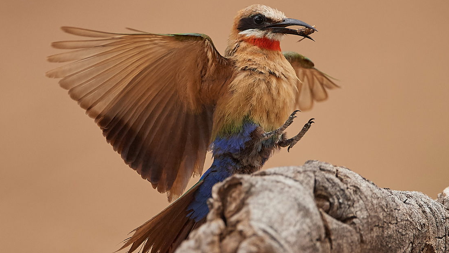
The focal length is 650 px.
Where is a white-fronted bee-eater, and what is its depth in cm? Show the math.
Position in the image: (190, 109)
Edges: (105, 136), (314, 68)
Size in the image = sqrt((314 - 105)^2 + (136 - 68)^2) = 220 px
True size ≈ 15.5 cm
Distance from the camera = focal length * true size / size in the image = 650 * 15.5 / 220 = 45.8 cm
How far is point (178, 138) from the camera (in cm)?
46.8
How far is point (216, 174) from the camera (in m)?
0.45
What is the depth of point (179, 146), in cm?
46.9
